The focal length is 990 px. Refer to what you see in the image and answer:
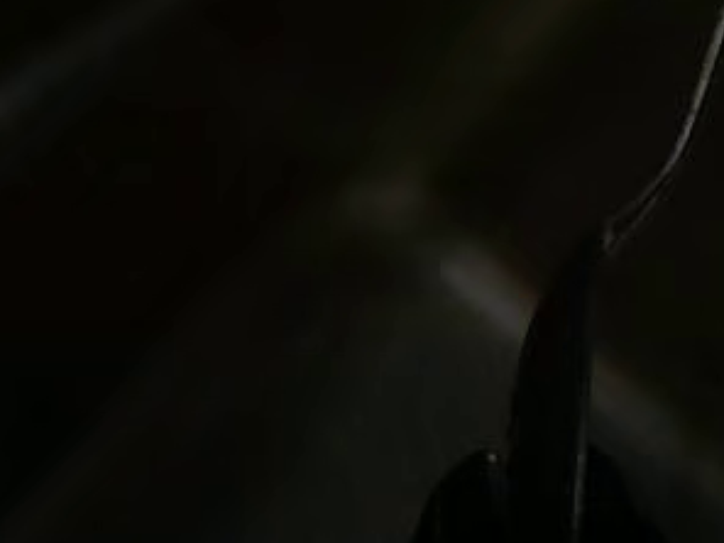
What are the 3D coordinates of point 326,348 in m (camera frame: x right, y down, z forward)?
(-0.012, 0.026, 0.335)

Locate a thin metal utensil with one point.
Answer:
[695, 111]

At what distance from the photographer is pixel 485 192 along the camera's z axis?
1.119ft

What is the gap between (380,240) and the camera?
0.341m

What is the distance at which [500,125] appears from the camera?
12.84 inches

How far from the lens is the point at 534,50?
12.15 inches

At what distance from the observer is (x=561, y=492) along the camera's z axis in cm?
8.3

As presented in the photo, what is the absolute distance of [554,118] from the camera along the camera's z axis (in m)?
0.322

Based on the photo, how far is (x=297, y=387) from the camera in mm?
328

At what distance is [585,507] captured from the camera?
82 mm
